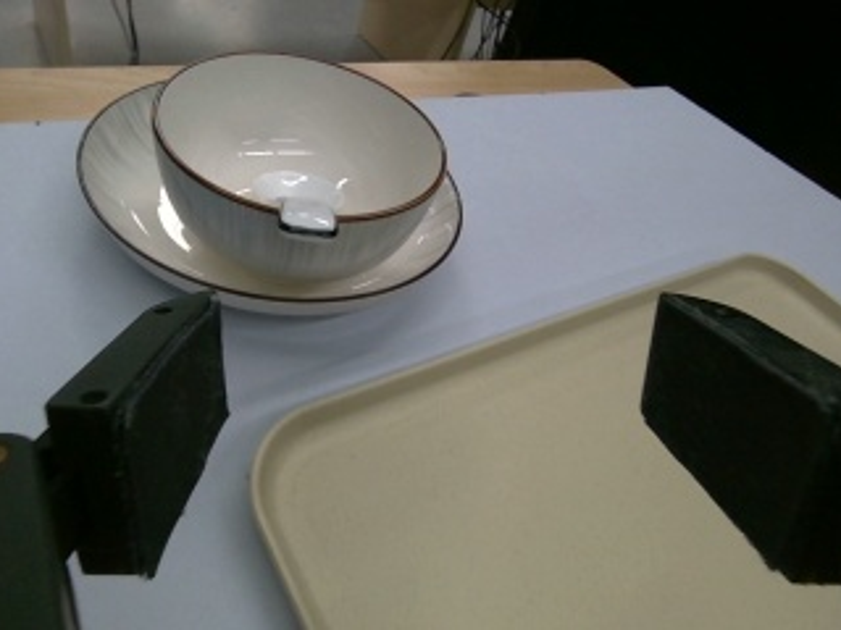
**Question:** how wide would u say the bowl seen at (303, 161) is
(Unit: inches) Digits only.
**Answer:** 4.4

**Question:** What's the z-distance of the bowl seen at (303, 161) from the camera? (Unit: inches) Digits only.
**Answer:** 11.0

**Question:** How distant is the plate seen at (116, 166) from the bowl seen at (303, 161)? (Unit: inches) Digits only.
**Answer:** 3.4

